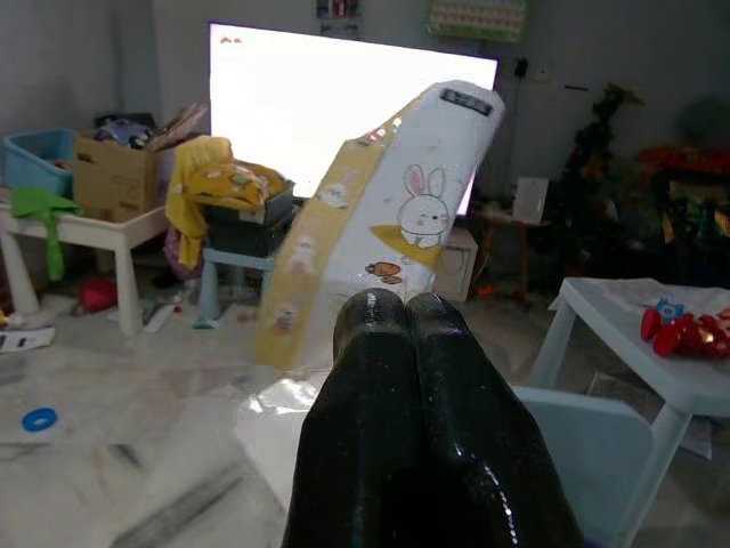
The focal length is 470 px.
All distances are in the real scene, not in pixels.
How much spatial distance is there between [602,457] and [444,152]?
1.536 ft

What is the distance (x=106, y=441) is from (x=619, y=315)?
49.28 inches

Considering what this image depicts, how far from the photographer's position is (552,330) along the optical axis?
126.9 centimetres

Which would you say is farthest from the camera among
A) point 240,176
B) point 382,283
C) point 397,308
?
point 240,176

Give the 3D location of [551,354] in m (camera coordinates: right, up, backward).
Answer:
(0.508, -0.231, -1.289)

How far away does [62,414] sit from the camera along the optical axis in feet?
3.850

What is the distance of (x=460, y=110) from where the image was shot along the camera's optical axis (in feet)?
0.497

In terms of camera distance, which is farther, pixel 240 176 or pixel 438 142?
pixel 240 176

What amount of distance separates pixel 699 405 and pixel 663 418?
6.7cm

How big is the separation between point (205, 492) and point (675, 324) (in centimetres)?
105.7

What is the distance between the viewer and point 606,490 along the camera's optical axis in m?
0.495

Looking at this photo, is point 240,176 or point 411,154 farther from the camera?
point 240,176

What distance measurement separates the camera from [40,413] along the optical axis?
1165 millimetres

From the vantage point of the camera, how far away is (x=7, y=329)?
1.460 m

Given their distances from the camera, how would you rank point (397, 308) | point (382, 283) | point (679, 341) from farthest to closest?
point (679, 341) > point (382, 283) > point (397, 308)

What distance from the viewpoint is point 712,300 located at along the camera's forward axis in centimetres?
113.2

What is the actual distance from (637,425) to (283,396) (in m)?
0.488

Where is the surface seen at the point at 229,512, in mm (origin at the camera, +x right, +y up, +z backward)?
(-300, -516, -988)

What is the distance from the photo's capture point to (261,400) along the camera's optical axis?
0.125 m

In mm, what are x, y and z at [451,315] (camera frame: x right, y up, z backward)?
(16, -8, -88)

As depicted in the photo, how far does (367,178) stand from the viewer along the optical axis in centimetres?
15.3

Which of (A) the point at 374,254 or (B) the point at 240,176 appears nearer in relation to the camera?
(A) the point at 374,254

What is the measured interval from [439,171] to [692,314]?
1064mm
